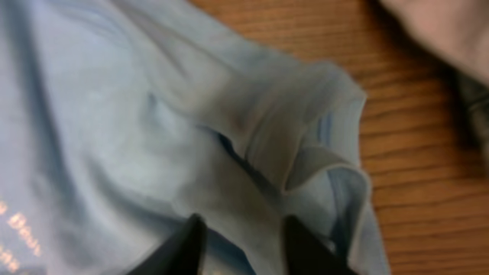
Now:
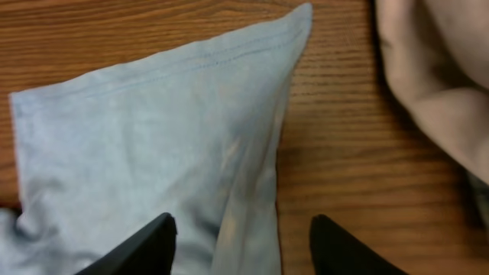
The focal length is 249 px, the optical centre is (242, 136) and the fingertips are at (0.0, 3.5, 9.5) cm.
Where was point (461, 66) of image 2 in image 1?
out of view
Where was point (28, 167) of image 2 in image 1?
out of view
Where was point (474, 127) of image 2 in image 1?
[472, 19]
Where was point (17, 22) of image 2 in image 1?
out of view
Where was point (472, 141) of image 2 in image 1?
[470, 36]
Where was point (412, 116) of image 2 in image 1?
[403, 23]
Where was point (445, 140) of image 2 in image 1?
[440, 41]
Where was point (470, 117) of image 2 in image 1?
[466, 9]
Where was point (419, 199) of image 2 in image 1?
[410, 124]
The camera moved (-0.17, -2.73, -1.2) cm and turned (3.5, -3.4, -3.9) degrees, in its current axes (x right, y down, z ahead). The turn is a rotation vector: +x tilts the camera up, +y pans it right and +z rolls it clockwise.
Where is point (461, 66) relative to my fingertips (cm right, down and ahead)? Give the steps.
Same point in image 1: out of view, so can't triangulate
Depth by eye: about 9.2 cm
Right of the camera = (x - centre x) * depth / focal length = (461 - 242) * 9.2 / 249 = 8.1 cm
Down from the camera = (y - centre y) * depth / focal length = (66 - 136) * 9.2 / 249 = -2.6 cm
Offset = (right, down, depth) - fingertips = (8.1, -2.6, 9.2) - (0.0, 3.5, 9.5) = (8.1, -6.1, -0.3) cm
Would the fingertips close on that exact spot? no
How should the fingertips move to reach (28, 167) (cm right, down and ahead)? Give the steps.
Same point in image 1: out of view, so can't triangulate
Depth by eye: about 16.4 cm
Right of the camera: about -14.3 cm
Down from the camera: about 2.1 cm
Offset = (right, down, depth) - fingertips = (-14.3, 2.1, 16.4) - (0.0, 3.5, 9.5) = (-14.3, -1.4, 6.9) cm
Would the fingertips close on that exact spot? no
